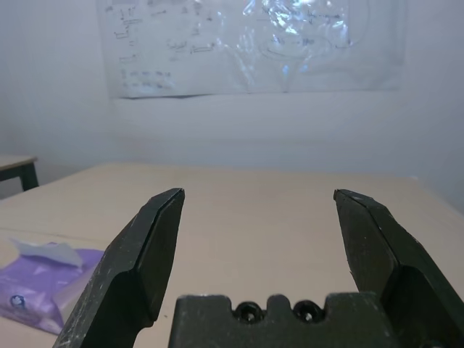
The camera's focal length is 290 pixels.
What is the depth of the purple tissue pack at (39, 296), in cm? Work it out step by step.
Actual size ~ 10.3 cm
Endpoints: (29, 326), (57, 244)
Size in the image = sqrt((57 - 29)**2 + (326 - 244)**2) = 87 px
Distance = focal length * actual size / size in the image = 290 * 10.3 / 87 = 34.3 cm
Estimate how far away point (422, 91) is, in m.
1.18
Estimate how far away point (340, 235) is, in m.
0.56
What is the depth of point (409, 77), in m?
1.18
